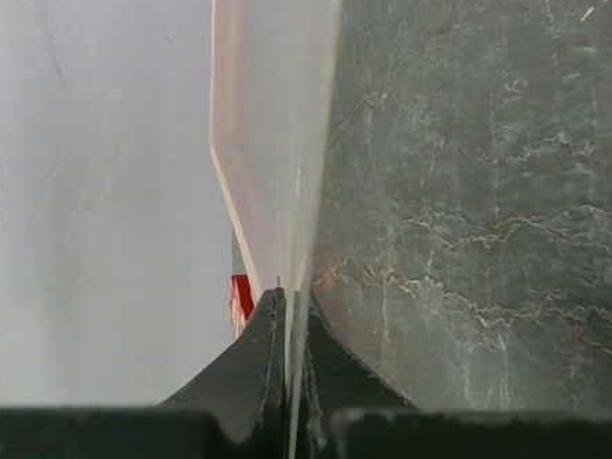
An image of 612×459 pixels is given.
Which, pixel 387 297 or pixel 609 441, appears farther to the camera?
pixel 387 297

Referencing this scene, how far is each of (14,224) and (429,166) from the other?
492 mm

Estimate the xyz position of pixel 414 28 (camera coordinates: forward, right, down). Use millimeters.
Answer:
(173, 31, -58)

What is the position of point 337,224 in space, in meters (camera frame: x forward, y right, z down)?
(0.249, 0.013, -0.002)

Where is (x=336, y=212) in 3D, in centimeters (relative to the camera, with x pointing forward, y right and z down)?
(24.9, 1.2, -0.7)

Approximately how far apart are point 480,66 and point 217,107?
12.95 inches

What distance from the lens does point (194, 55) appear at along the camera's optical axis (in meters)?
0.544

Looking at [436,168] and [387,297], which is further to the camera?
[387,297]

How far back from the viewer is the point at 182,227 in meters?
0.589

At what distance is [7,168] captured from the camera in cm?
53.6

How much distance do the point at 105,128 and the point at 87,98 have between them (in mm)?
31

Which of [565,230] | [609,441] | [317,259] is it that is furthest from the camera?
[317,259]

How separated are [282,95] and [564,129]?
0.790 feet

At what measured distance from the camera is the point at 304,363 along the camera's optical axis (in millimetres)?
95

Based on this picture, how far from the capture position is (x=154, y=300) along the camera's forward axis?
0.605m

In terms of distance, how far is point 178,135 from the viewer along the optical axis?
22.11 inches

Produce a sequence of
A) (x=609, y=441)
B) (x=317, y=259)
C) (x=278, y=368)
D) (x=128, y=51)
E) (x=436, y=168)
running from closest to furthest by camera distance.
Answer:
1. (x=609, y=441)
2. (x=278, y=368)
3. (x=436, y=168)
4. (x=317, y=259)
5. (x=128, y=51)

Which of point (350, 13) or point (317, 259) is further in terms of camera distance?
point (317, 259)

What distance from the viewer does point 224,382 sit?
0.282ft

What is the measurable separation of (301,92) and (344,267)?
108mm

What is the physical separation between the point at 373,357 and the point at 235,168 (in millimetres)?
239

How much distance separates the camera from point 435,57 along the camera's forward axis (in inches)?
6.39

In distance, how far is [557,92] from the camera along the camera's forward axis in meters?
0.117
